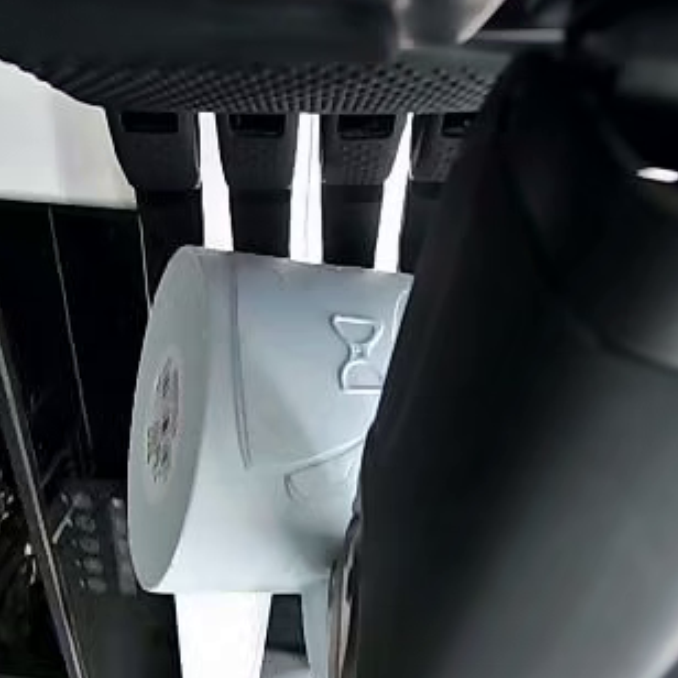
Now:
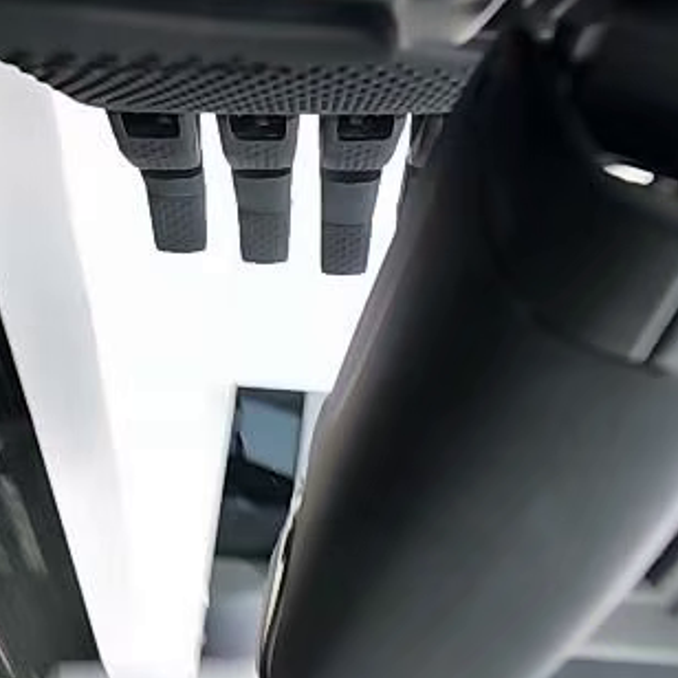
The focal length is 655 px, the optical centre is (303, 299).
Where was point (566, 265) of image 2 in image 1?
on the gripper
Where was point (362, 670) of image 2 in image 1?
on the gripper
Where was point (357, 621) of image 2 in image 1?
on the gripper
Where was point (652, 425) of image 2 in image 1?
on the gripper
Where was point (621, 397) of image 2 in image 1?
on the gripper
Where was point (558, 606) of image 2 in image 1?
on the gripper
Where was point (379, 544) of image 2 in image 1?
on the gripper
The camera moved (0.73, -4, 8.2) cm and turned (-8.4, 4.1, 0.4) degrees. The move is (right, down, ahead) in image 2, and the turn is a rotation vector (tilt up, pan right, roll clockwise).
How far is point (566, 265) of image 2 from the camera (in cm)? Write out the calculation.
Same point in image 1: it moves with the camera, so can't triangulate
Estimated depth ≈ 4.5 cm
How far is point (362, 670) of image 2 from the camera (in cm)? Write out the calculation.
Same point in image 1: it moves with the camera, so can't triangulate
Estimated depth ≈ 6.6 cm
